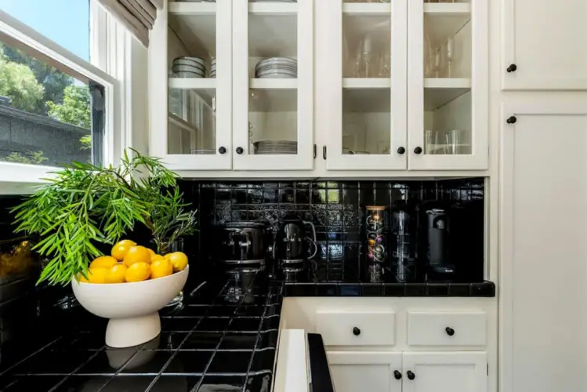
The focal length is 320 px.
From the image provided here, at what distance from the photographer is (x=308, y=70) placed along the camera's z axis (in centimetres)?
124

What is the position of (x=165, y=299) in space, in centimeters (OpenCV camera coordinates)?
(-30, 24, 75)

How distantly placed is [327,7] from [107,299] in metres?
1.24

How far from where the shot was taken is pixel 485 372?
3.87ft

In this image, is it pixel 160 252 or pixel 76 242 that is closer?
pixel 76 242

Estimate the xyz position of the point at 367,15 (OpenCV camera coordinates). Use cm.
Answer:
(29, -72, 127)

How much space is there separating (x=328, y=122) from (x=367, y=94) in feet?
0.67

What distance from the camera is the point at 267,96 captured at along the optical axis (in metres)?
1.29

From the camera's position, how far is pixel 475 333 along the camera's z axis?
118 centimetres

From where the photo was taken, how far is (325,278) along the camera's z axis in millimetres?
1240

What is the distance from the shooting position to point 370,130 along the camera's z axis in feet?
4.18

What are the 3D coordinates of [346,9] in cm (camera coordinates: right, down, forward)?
(21, -74, 126)

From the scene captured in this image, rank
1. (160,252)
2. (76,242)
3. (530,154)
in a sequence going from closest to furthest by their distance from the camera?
(76,242) → (160,252) → (530,154)

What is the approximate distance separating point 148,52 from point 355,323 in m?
1.32

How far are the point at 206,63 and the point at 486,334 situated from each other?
150 cm

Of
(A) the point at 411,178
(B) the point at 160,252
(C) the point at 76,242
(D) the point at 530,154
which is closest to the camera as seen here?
(C) the point at 76,242

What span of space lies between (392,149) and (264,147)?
1.66ft

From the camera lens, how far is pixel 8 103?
0.77 metres

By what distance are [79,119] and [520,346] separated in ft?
5.72

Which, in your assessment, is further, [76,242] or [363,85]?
[363,85]

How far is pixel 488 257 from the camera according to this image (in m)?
1.21

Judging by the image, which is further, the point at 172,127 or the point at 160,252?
the point at 172,127

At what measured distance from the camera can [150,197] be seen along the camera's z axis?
86cm
